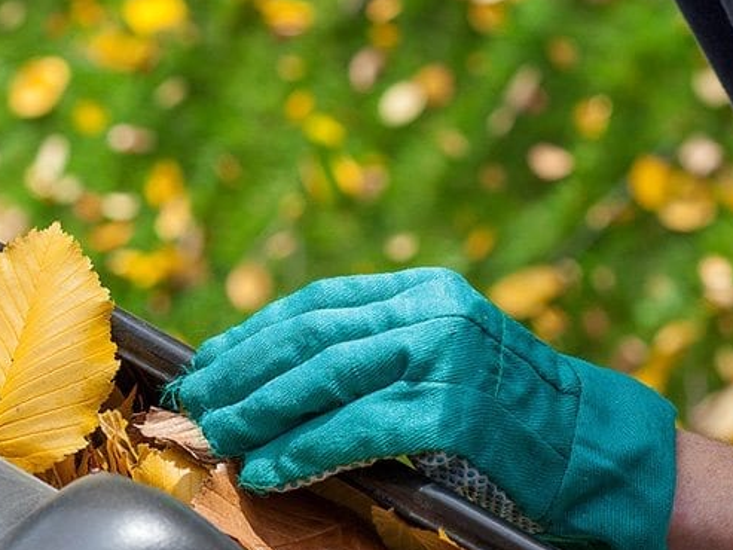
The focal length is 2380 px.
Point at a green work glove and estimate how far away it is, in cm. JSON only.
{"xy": [440, 412], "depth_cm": 103.9}
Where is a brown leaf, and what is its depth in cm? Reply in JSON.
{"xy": [296, 540], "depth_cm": 103.7}
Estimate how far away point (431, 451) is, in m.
1.036
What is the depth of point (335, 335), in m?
1.071
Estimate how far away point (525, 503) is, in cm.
107.1
